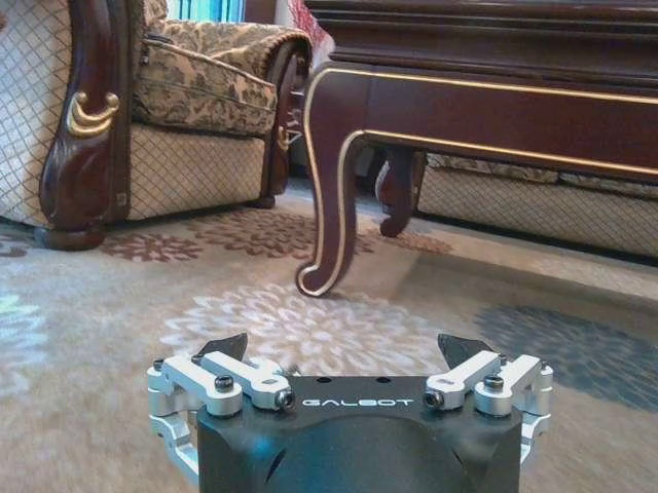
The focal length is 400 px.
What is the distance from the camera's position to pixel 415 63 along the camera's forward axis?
0.627 m

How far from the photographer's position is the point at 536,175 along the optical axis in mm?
1656

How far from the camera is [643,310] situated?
0.990 metres

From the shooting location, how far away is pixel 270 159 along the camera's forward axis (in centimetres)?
150.1

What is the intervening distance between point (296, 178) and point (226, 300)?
2.160m

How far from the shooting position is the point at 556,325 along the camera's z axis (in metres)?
0.813

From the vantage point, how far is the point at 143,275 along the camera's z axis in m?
0.755

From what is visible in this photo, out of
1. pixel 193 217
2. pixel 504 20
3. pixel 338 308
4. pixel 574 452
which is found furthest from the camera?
pixel 193 217

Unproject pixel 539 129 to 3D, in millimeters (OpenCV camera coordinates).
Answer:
(318, -178, 593)

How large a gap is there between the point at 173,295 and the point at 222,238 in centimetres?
41.2

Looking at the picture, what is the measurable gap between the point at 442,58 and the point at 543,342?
1.709ft

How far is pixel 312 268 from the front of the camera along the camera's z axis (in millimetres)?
768

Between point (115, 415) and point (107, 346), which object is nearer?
point (115, 415)

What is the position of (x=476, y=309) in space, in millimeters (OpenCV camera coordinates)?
(314, 124, 832)

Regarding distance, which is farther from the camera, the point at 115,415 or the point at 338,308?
the point at 338,308

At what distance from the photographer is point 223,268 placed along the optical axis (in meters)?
0.858

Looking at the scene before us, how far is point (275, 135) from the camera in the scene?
1.458 m

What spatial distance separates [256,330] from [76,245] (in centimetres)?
47.8

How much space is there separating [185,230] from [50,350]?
643 mm

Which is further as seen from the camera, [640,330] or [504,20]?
[640,330]

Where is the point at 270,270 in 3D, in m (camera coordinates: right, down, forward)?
(-0.119, 0.046, 0.888)

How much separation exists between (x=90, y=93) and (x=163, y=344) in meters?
0.535

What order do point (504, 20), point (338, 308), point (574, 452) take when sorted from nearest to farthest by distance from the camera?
point (574, 452) → point (504, 20) → point (338, 308)
